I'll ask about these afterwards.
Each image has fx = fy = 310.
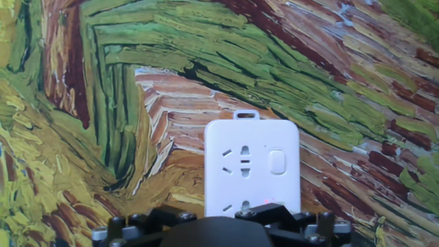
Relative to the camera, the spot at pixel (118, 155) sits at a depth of 24.7 cm.
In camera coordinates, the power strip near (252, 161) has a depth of 23.1 cm.
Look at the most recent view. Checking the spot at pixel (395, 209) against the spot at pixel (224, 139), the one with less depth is the spot at pixel (224, 139).
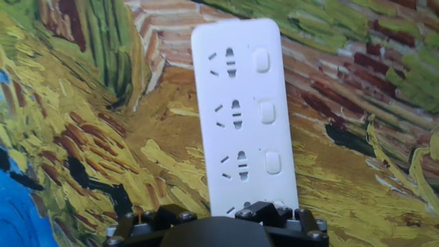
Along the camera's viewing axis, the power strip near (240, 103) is 24.7 cm out.
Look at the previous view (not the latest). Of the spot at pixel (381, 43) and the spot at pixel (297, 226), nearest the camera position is the spot at pixel (297, 226).
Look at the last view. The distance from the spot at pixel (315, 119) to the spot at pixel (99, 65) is 19.6 cm.
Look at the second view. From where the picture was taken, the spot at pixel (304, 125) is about 28.1 cm away.
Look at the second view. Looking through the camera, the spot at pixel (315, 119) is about 28.2 cm away.
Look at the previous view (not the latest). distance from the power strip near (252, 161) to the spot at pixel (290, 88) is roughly 7.7 cm
